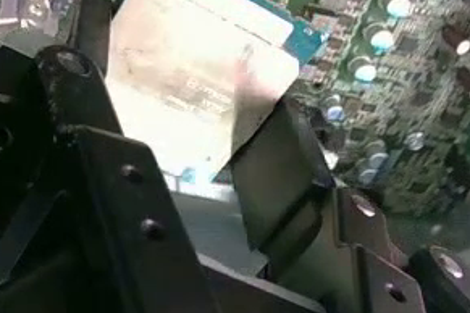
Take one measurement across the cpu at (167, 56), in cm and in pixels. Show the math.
Real span ≈ 4.5 cm
Opposite edges: (110, 23), (268, 116)
Span in pixels = √((268 - 110)² + (116 - 23)²) = 183 px
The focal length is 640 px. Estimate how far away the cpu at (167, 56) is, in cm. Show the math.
Depth = focal length · real span / span in pixels = 640 · 4.5 / 183 = 15.7 cm
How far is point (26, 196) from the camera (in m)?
0.10
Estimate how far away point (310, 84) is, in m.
0.26
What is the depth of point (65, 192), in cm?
9.1
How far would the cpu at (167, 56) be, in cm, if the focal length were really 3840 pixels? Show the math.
Depth = focal length · real span / span in pixels = 3840 · 4.5 / 183 = 94.4 cm
